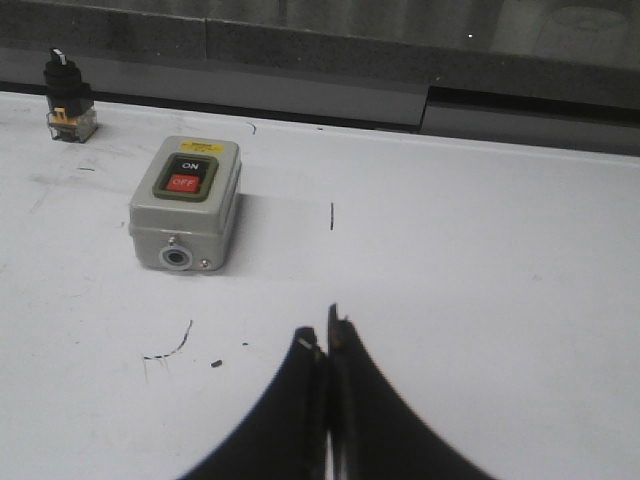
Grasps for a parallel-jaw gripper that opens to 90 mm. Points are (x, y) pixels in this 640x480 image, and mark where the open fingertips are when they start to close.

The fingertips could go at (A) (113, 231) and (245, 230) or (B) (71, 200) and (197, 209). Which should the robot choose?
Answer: A

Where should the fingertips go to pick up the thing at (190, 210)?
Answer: [[120, 219], [248, 227]]

